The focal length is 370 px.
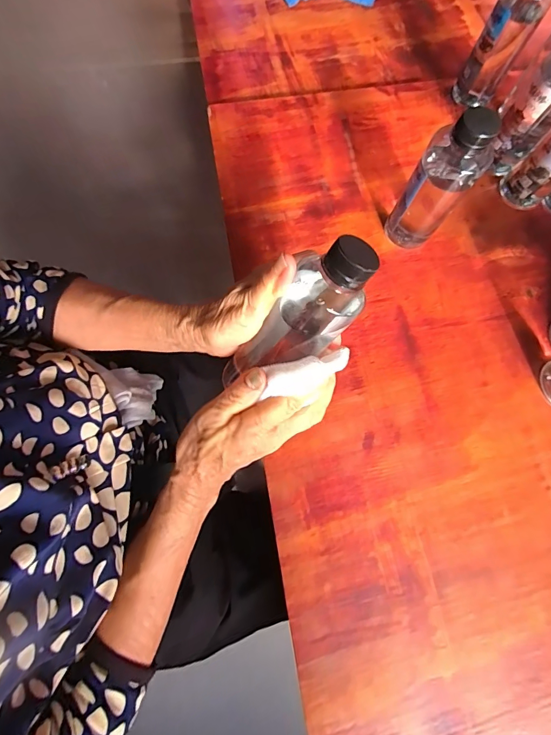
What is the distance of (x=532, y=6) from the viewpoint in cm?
34.0

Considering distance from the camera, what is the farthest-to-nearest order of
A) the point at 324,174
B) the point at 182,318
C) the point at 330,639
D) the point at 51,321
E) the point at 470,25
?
the point at 470,25 → the point at 324,174 → the point at 330,639 → the point at 51,321 → the point at 182,318

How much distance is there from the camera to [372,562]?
38.5 centimetres

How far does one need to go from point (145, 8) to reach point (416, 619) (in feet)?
6.767

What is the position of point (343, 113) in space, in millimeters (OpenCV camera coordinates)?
(93, -353, 452)

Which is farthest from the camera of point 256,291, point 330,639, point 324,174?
point 324,174

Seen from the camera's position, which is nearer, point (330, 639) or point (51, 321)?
point (51, 321)

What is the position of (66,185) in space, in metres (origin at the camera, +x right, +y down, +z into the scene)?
(-0.582, -0.518, 0.968)

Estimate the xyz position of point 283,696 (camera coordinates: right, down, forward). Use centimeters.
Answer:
(2.5, 86.4, 124.4)

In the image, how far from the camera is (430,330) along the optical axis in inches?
16.26

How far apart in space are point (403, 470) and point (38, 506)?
0.998 feet

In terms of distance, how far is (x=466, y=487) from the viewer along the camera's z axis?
0.394 meters

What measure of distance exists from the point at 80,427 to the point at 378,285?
1.057 feet

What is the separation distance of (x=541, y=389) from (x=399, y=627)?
26.8 cm

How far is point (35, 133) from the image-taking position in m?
0.996

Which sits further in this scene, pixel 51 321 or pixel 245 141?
pixel 245 141

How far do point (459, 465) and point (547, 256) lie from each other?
273 millimetres

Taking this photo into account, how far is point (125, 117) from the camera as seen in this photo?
3.231 feet

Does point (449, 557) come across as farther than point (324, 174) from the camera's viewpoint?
No

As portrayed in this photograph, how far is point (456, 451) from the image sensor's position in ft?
1.305

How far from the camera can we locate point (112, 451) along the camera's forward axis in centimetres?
33.7

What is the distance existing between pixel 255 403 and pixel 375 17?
0.653 meters

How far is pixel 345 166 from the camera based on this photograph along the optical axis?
1.444ft
